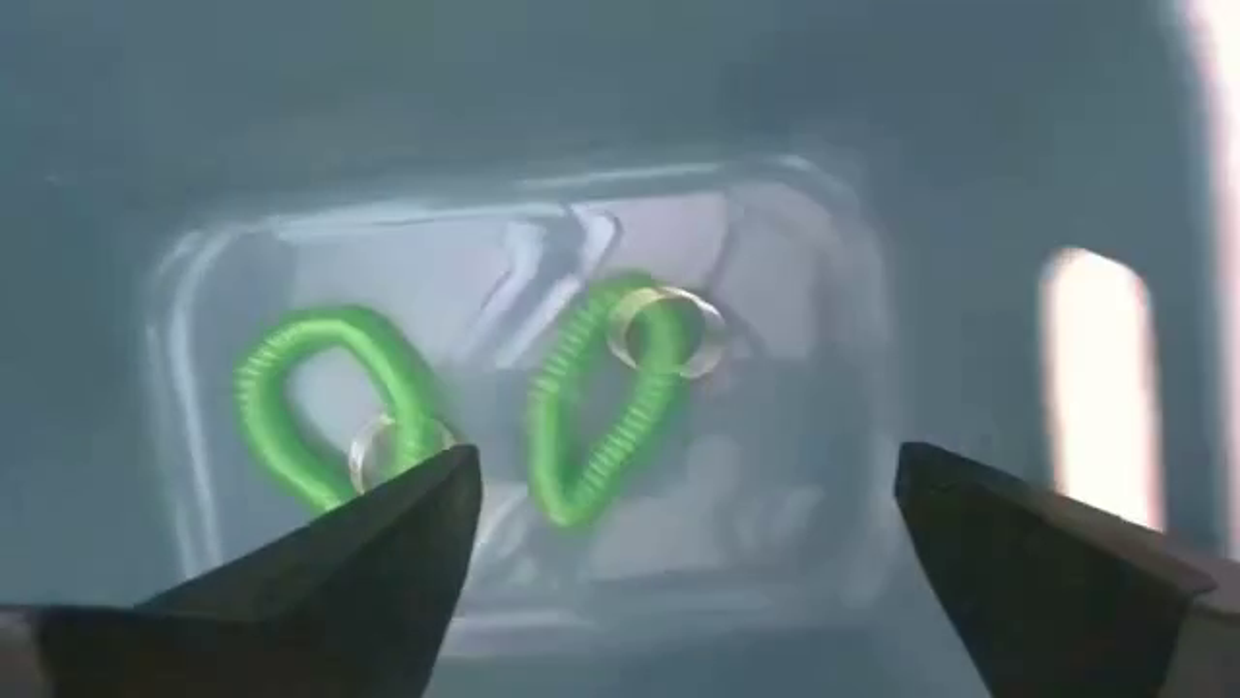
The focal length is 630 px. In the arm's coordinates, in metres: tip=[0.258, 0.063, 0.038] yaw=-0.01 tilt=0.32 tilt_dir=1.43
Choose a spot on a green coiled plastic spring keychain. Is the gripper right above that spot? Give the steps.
Green coiled plastic spring keychain: at (303, 462)
Where the gripper would land: (660, 428)
Offset right in the picture ~ -0.086 m
Offset up in the picture ~ -0.007 m
Picture right, in the arm's axes = (cos(yaw), sin(yaw)) = (cos(-0.01), sin(-0.01)) = (1.000, -0.010)
Picture up, in the arm's axes = (-sin(yaw), cos(yaw)) = (0.010, 1.000)
Move = offset right * picture right + offset up * picture up = -0.086 * (1.000, -0.010) + (-0.007) * (0.010, 1.000) = (-0.086, -0.006) m
Target = tip + move = (0.258, 0.063) + (-0.086, -0.006) = (0.172, 0.057) m
Length of the move = sqrt((-0.086)**2 + (-0.006)**2) = 0.086 m
Lined up (within 0.02 m)? 0.086 >= 0.02, so no
